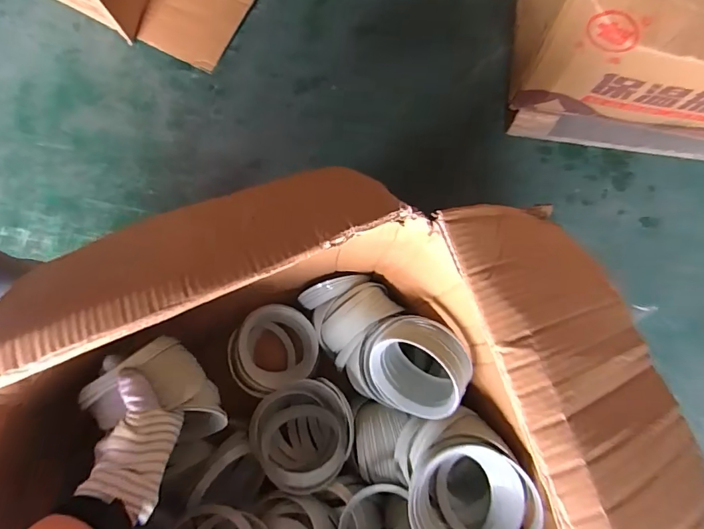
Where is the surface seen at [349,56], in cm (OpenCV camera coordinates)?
(-0.8, -53.1, 115.7)

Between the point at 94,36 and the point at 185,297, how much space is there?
116.4cm

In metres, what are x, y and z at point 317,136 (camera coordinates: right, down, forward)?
(-0.085, -0.316, 1.124)

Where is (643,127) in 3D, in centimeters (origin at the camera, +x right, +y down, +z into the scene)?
(58.7, -27.4, 91.3)

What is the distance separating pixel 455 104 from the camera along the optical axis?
1.098m

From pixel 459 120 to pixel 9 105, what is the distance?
3.843ft

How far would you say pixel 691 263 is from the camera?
1.007 m

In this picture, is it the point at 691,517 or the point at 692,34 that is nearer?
the point at 691,517

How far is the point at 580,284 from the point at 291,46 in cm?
99.7

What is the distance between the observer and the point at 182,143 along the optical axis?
3.673ft

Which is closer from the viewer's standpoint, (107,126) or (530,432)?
(530,432)

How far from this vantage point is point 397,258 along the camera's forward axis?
1.812ft

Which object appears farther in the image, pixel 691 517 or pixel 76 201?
pixel 76 201

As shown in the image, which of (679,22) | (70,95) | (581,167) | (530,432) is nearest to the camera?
(530,432)

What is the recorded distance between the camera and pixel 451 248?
0.429m

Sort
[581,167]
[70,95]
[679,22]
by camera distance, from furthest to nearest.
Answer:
[70,95]
[581,167]
[679,22]

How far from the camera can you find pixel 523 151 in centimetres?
106.3

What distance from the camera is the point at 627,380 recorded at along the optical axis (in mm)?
452

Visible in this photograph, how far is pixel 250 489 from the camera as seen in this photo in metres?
0.629

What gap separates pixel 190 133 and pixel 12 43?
59.7 cm

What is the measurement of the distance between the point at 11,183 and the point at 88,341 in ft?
3.253

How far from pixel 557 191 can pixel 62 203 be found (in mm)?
1177

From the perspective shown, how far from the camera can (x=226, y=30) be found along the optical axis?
1.178 metres
